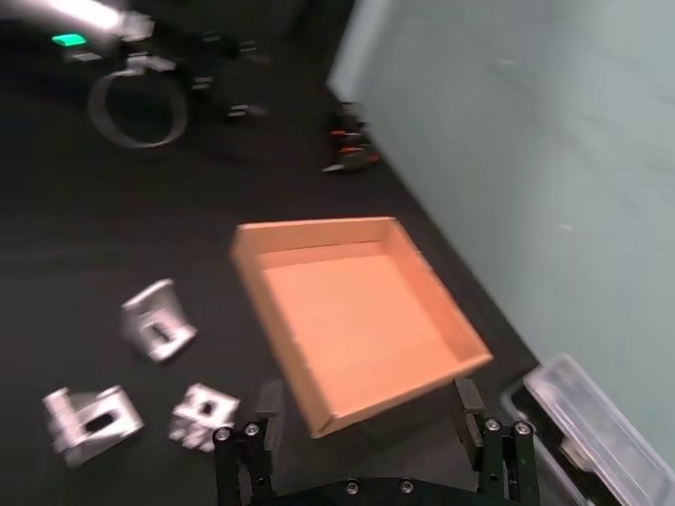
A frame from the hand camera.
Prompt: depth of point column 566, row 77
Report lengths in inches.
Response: 28.5 in.

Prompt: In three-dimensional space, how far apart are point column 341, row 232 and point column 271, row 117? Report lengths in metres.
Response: 0.261 m.

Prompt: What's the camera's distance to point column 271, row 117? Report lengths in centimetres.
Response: 63.6 cm.

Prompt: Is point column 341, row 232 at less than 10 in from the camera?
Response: No.

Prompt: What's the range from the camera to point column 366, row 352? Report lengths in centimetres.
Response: 40.7 cm.

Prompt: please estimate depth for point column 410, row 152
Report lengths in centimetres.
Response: 104.3 cm.

